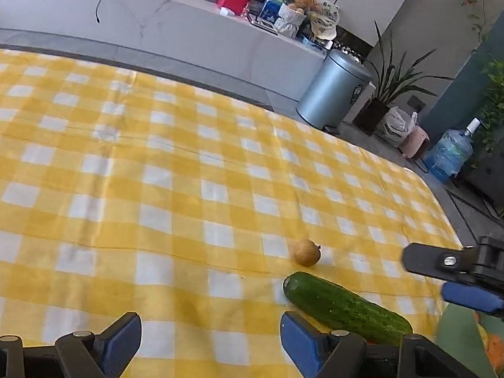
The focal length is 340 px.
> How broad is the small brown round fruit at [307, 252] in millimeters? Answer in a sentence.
Measured across, the small brown round fruit at [307, 252] comes to 32mm.
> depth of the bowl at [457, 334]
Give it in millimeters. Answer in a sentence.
Seen from the camera, the bowl at [457, 334] lies at a depth of 297mm.
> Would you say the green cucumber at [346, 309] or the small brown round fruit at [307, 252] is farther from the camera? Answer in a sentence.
From the camera's viewpoint, the farther of the green cucumber at [346, 309] and the small brown round fruit at [307, 252] is the small brown round fruit.
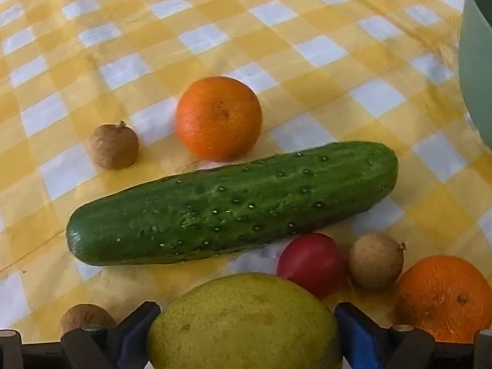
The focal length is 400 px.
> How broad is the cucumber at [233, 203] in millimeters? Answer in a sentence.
Measured across, the cucumber at [233, 203] comes to 37mm.
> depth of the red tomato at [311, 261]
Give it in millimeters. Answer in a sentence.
Seen from the camera, the red tomato at [311, 261] lies at a depth of 165mm.
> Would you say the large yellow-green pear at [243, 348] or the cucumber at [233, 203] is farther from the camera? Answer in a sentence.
From the camera's viewpoint, the farther of the large yellow-green pear at [243, 348] and the cucumber at [233, 203] is the cucumber.
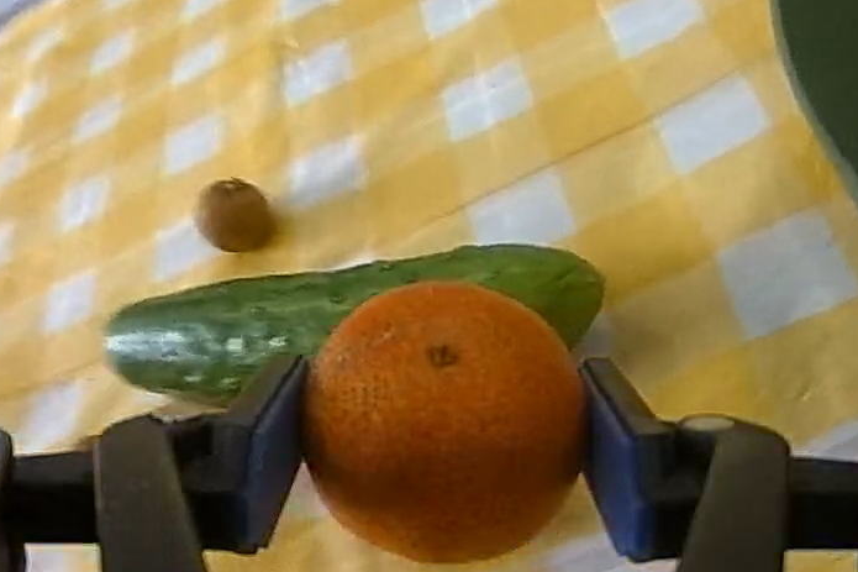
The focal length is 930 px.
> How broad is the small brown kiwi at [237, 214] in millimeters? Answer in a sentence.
Measured across, the small brown kiwi at [237, 214] comes to 29mm.
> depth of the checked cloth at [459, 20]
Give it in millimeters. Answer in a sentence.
Seen from the camera, the checked cloth at [459, 20] lies at a depth of 343mm.
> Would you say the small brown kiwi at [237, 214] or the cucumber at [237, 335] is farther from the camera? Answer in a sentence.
From the camera's viewpoint, the farther of the small brown kiwi at [237, 214] and the cucumber at [237, 335] is the small brown kiwi.
